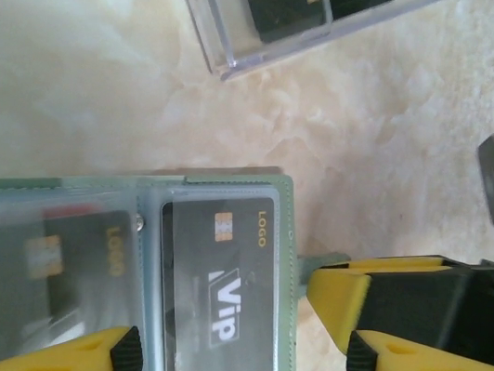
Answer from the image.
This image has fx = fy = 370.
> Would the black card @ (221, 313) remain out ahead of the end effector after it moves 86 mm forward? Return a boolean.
false
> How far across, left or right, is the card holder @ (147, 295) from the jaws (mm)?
34 mm to the left
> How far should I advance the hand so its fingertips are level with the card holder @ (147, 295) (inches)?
approx. 1.2 in
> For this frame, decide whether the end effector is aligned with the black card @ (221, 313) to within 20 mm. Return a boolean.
false
